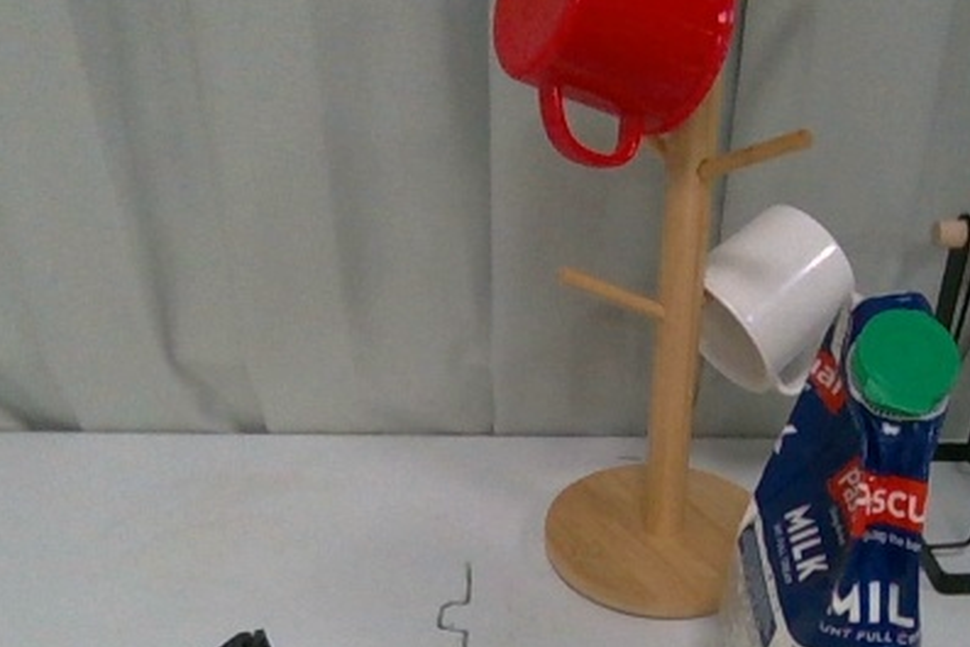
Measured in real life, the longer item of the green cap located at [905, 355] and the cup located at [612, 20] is the cup.
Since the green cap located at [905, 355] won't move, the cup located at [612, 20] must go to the right in the image to meet it.
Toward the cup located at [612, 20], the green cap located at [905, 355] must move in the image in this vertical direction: up.
